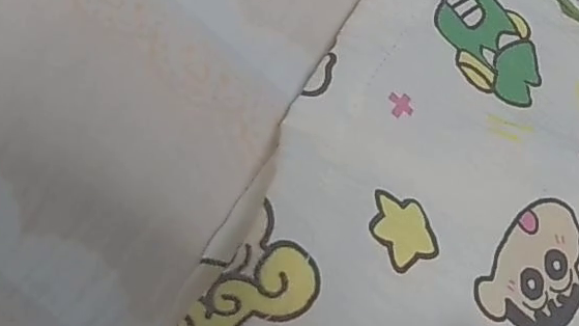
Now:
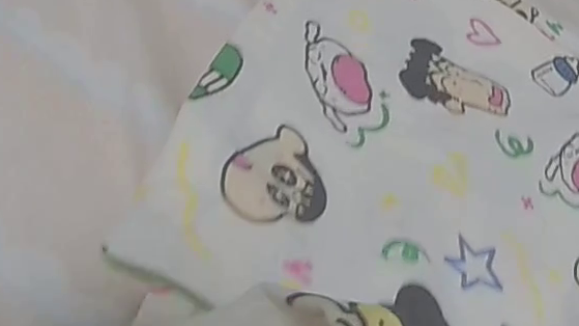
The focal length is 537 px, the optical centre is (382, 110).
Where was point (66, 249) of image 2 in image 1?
out of view
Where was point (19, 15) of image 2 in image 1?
out of view
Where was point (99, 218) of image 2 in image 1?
out of view
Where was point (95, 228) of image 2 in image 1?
out of view
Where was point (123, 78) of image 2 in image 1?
out of view
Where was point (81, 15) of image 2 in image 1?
out of view
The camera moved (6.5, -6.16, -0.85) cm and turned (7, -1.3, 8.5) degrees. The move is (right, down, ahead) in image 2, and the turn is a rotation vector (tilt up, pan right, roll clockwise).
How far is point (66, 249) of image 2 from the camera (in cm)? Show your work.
In image 1: out of view, so can't triangulate
Depth ≈ 16.4 cm
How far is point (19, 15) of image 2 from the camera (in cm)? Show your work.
In image 1: out of view, so can't triangulate
Depth ≈ 21.2 cm
